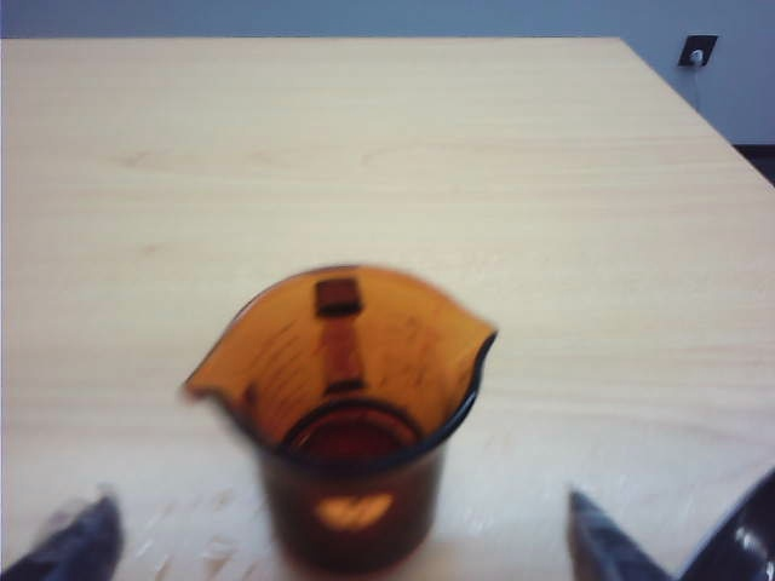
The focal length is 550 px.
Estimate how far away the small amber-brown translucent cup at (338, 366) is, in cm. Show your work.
Real span: about 7.7 cm
Edges: (278, 538), (373, 268)
Apparent span = sqrt((373 - 278)^2 + (538 - 268)^2) = 286 px
Depth = focal length * real span / apparent span = 550 * 7.7 / 286 = 14.8 cm
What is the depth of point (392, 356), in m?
0.156
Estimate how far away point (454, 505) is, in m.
0.161
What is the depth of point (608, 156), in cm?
31.5
